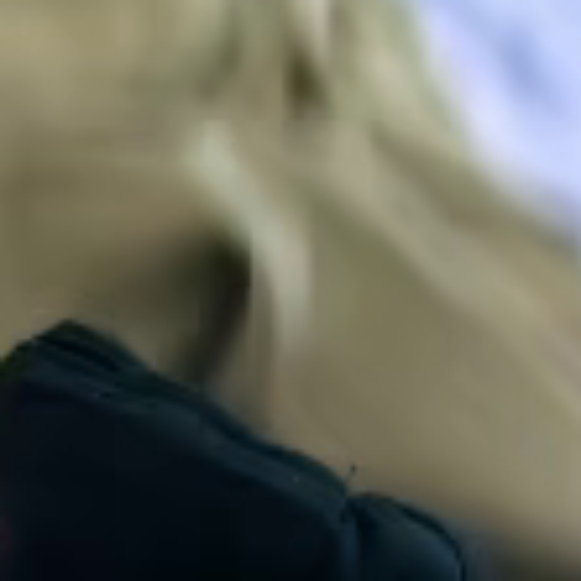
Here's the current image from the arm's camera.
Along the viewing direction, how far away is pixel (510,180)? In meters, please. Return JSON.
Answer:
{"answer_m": 0.477}
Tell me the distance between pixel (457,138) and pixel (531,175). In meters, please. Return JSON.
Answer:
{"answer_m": 0.071}
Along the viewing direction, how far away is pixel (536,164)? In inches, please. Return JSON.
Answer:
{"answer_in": 20.6}
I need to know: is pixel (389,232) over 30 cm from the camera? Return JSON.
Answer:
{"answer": true}
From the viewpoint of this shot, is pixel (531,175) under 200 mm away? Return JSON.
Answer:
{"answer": false}
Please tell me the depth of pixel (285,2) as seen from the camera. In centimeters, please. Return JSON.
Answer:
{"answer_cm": 42.3}
